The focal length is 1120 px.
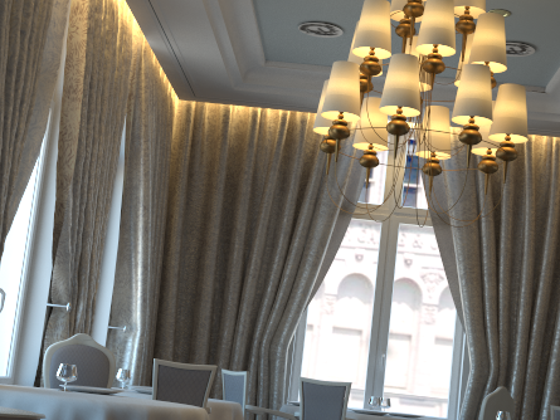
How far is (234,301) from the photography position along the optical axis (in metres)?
12.2

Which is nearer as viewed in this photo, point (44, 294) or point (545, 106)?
point (44, 294)

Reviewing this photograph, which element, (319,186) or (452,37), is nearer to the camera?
(452,37)

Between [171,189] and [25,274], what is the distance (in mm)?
3916

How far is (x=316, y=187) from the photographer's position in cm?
1238

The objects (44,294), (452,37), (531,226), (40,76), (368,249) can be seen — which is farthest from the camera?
(368,249)

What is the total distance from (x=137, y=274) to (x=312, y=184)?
244 cm

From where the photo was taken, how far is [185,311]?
1247 centimetres

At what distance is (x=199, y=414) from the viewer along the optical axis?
6.63 m

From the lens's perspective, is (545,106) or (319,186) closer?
(545,106)

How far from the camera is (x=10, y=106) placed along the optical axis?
6.74 meters

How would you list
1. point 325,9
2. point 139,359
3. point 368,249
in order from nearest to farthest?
point 325,9
point 139,359
point 368,249

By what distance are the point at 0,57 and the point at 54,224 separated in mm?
2438

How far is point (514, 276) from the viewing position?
1226 centimetres

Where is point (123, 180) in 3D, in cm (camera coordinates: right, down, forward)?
(-151, -29, 1085)

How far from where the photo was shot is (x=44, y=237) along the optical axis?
29.1ft

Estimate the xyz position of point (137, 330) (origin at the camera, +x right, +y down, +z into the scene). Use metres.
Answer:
(-1.40, 1.18, 11.02)

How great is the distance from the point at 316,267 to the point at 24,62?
577 centimetres

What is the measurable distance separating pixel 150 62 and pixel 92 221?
8.28ft

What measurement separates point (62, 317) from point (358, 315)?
35.1 feet

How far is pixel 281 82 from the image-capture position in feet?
38.8

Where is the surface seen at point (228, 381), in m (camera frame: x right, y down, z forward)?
(-0.49, 1.65, 10.72)

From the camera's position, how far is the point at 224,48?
10649 millimetres
